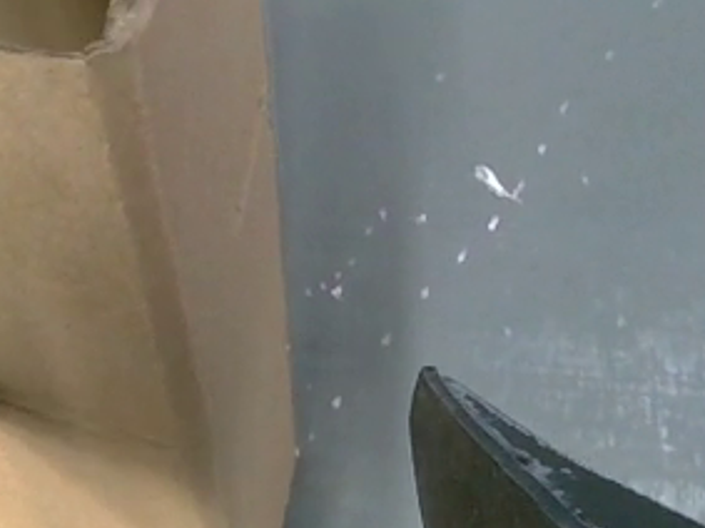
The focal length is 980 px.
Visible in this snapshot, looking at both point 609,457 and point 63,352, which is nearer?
point 63,352

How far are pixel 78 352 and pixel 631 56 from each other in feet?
0.59

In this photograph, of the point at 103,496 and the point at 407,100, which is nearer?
the point at 103,496

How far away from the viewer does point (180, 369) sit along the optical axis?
13.2 centimetres

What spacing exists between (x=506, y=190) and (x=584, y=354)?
0.150 feet

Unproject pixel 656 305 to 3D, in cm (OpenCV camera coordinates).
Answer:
(7.4, 1.0, 25.4)

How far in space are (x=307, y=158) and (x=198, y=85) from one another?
14.7 cm

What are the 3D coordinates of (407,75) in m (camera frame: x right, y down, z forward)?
(0.014, -0.050, 0.262)

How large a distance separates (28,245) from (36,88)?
0.087ft

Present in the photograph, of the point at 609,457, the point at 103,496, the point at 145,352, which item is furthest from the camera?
the point at 609,457

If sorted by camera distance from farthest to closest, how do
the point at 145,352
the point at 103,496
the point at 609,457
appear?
the point at 609,457 > the point at 103,496 > the point at 145,352

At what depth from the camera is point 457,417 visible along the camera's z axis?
0.13 metres

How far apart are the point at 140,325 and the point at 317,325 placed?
13.7 centimetres

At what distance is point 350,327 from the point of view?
258 mm

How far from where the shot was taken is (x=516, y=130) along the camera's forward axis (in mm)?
260

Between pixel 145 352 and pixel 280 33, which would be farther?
pixel 280 33

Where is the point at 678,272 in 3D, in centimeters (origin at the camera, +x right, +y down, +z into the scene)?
(8.0, 0.2, 25.4)

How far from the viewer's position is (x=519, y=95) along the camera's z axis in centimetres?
26.0

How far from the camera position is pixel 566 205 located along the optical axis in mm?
257

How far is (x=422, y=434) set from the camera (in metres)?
0.15

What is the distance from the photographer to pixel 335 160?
0.859 ft

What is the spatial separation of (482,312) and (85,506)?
0.12 m

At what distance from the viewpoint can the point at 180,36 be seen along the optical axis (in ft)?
0.35
